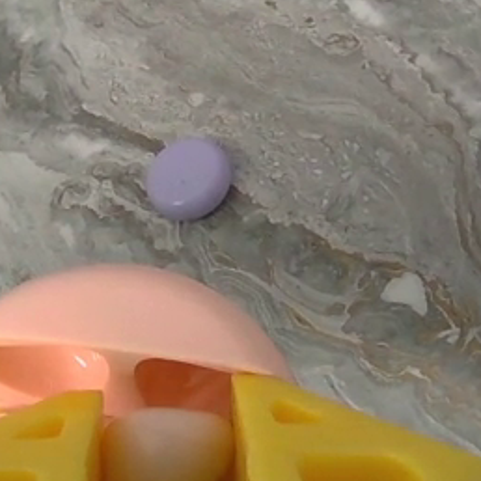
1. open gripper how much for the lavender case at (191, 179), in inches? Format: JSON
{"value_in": 2}
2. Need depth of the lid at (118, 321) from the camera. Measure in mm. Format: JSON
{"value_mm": 93}
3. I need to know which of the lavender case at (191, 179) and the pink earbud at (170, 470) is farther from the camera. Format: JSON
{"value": "lavender case"}
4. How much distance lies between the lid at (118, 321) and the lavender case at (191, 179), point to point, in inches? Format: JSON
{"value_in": 12}
